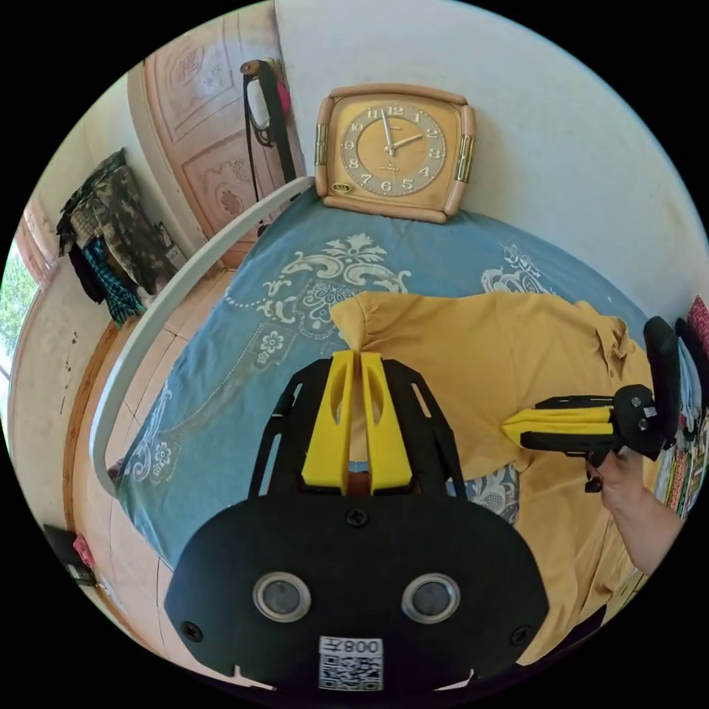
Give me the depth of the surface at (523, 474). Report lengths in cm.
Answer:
Maybe 19.3 centimetres.
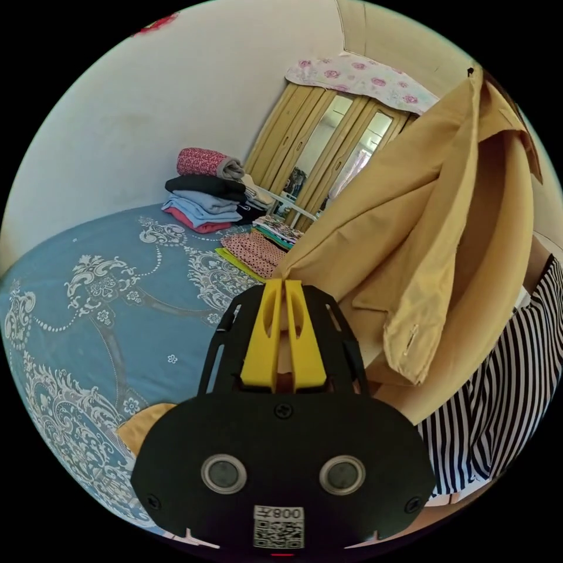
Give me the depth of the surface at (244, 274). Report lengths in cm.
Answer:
Maybe 68.2 centimetres.
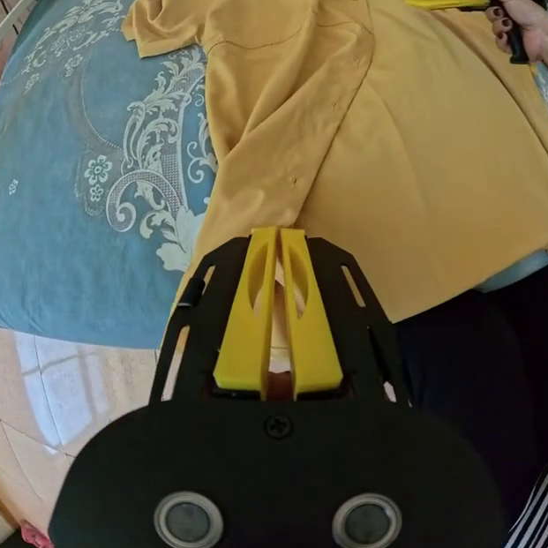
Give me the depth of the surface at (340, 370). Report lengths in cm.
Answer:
Maybe 6.8 centimetres.
